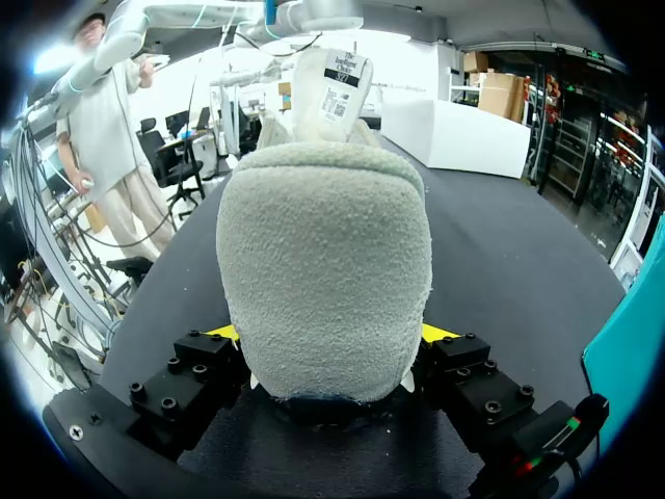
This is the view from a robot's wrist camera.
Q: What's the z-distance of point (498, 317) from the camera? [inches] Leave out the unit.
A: 5.1
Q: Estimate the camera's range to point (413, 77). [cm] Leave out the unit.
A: 319.0
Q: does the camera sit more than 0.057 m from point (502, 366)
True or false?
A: True
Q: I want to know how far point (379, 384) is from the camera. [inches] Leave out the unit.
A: 2.6
